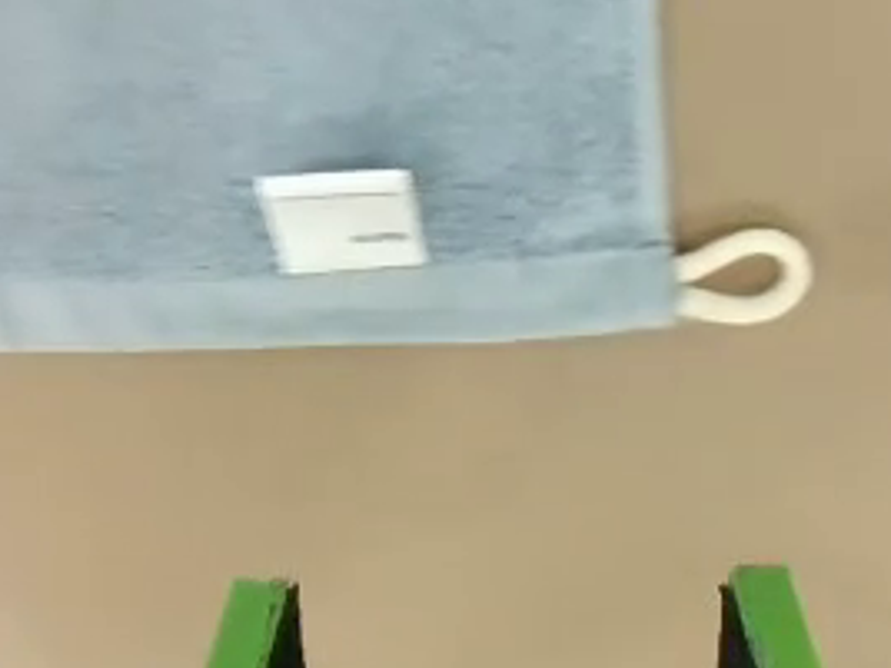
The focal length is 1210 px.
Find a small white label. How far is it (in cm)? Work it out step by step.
Pixel: (340, 221)
Edges: (266, 226), (419, 217)
Size in pixels = √((419 − 266)² + (226 − 217)²) = 153 px
Physical size ≈ 3.5 cm
Depth = focal length × physical size ÷ size in pixels = 1210 × 3.5 ÷ 153 = 27.7 cm
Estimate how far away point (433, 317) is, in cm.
27.7
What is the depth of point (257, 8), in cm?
25.1
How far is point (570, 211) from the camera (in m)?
0.267
